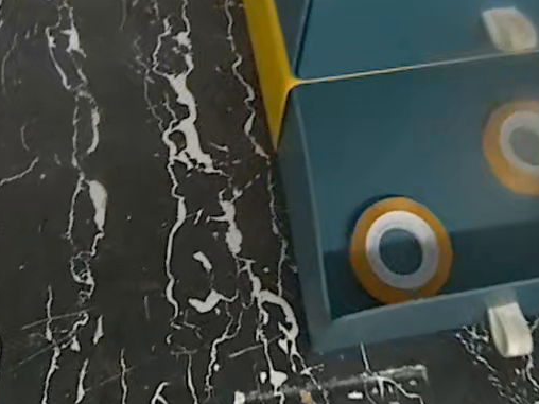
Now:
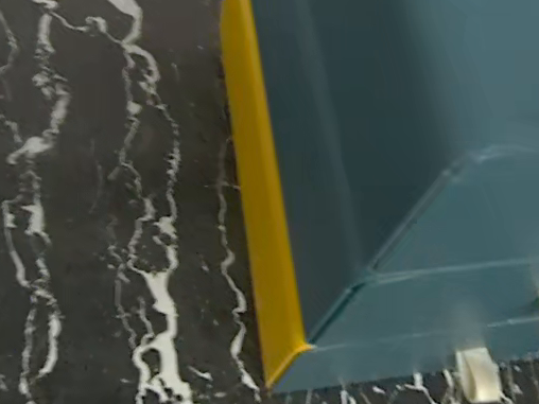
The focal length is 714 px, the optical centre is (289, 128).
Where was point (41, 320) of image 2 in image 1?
[84, 113]
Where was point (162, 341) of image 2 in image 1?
[186, 125]
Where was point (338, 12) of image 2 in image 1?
out of view
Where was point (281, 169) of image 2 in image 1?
out of view
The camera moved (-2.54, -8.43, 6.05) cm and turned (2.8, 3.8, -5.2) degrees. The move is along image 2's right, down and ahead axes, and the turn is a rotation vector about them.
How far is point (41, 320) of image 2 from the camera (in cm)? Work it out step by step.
In image 1: (84, 113)
Lens distortion: small, but non-square pixels can throw off triangulation
Depth ≈ 33.4 cm
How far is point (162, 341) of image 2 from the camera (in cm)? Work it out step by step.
In image 1: (186, 125)
Lens distortion: small, but non-square pixels can throw off triangulation
Depth ≈ 34.2 cm
